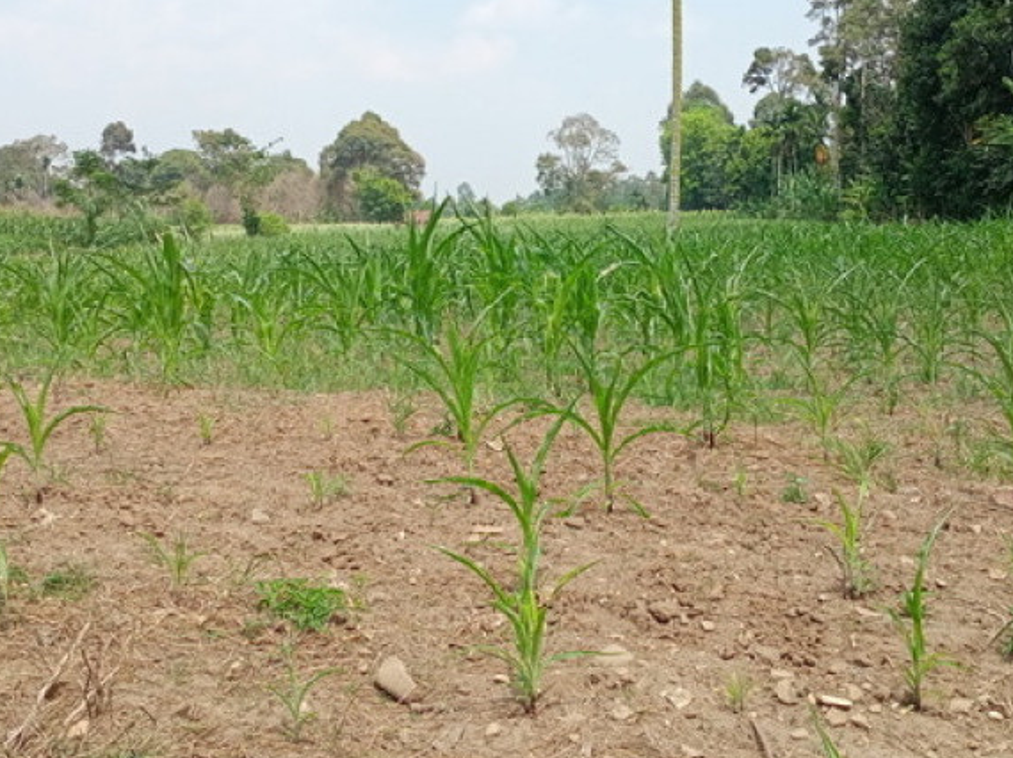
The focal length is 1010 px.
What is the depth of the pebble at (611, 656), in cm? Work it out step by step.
Endpoints: (595, 654), (634, 659)
Actual size ≈ 7.1 cm
Apparent size = sqrt((634 - 595)^2 + (659 - 654)^2) = 39 px
Depth = focal length * actual size / apparent size = 1010 * 7.1 / 39 = 183.9 cm
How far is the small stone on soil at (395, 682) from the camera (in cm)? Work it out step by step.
Endpoints: (378, 665), (416, 694)
Actual size ≈ 8.4 cm
Apparent size = sqrt((416 - 378)^2 + (694 - 665)^2) = 48 px
Depth = focal length * actual size / apparent size = 1010 * 8.4 / 48 = 176.8 cm
